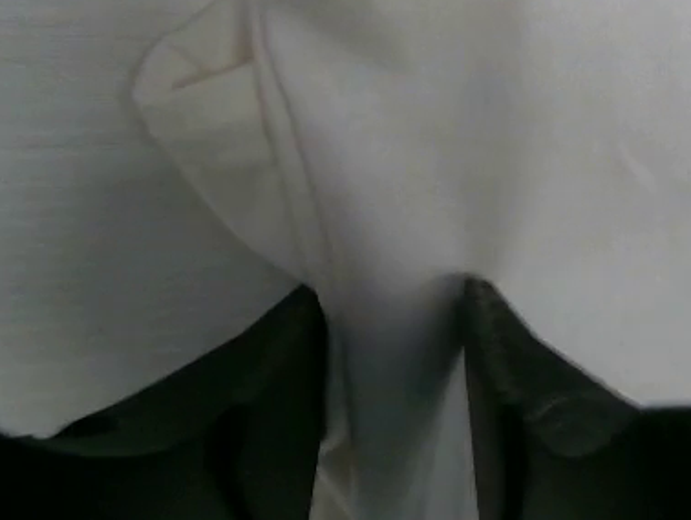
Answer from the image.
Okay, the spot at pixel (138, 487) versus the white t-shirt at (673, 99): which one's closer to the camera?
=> the spot at pixel (138, 487)
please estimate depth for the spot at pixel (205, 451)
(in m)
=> 0.081 m
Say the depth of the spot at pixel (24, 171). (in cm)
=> 13.1 cm
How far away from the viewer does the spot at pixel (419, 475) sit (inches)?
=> 5.9 in
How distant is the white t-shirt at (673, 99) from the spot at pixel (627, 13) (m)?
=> 0.023 m
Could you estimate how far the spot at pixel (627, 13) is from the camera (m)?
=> 0.140 m
